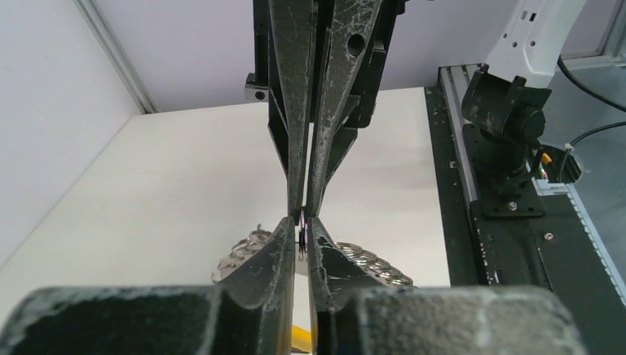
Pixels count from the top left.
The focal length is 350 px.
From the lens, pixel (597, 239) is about 40.3cm away.
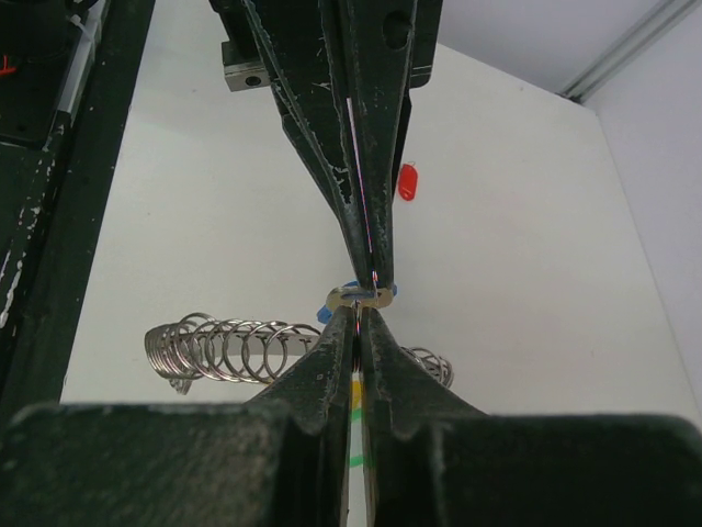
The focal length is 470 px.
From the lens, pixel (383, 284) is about 16.1cm away.
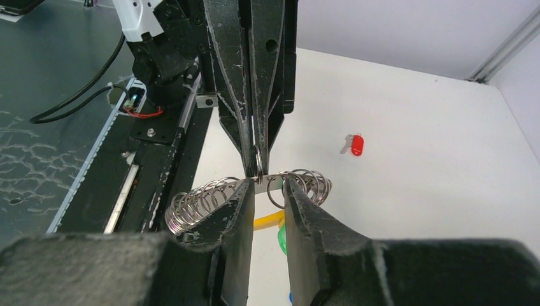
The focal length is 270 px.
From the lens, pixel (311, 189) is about 16.6cm away.
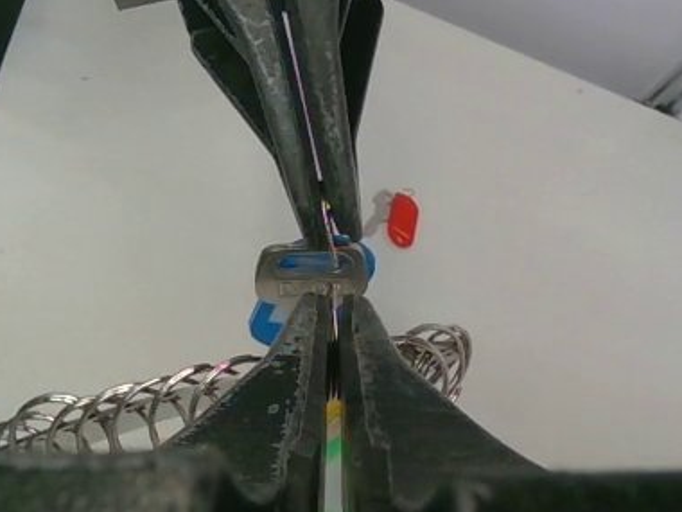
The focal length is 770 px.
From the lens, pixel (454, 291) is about 54.8cm away.
